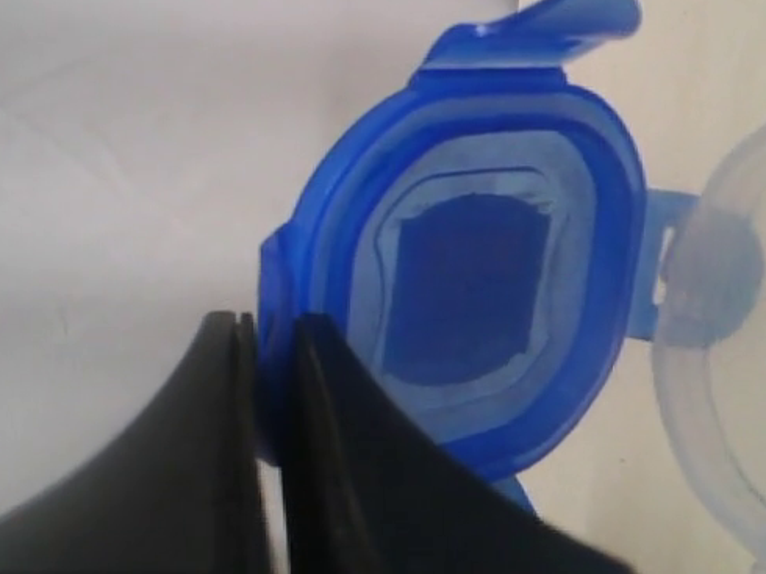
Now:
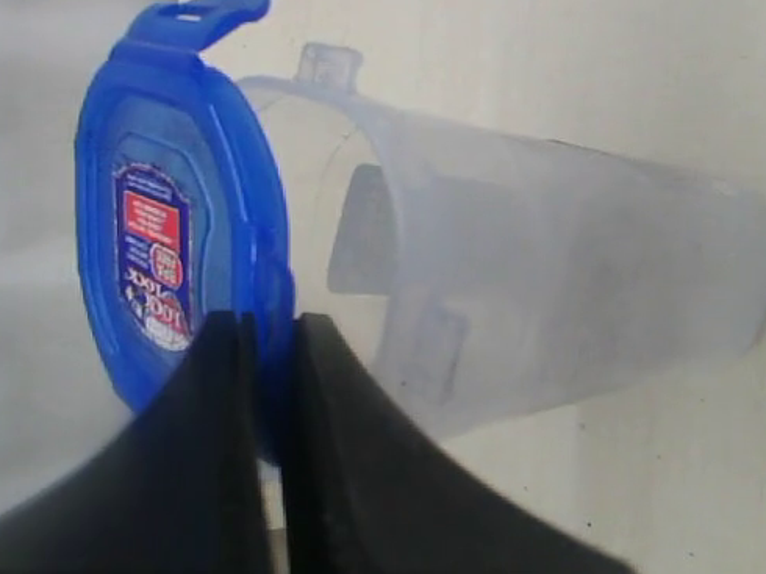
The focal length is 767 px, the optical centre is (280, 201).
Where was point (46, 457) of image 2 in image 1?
hidden
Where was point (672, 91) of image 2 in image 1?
out of view
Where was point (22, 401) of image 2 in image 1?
hidden
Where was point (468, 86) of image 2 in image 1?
out of view
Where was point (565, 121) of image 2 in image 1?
out of view
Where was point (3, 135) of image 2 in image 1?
[336, 114]
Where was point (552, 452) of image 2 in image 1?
out of view
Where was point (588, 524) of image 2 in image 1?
out of view
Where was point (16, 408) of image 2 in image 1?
hidden
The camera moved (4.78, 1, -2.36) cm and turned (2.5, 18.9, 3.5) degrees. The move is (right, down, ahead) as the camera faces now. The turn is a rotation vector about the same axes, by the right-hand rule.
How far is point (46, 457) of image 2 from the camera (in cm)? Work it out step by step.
Same point in image 1: hidden, so can't triangulate
Depth by eye ≈ 47.9 cm
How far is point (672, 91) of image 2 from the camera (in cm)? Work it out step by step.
Same point in image 1: out of view, so can't triangulate
Depth by eye ≈ 25.2 cm
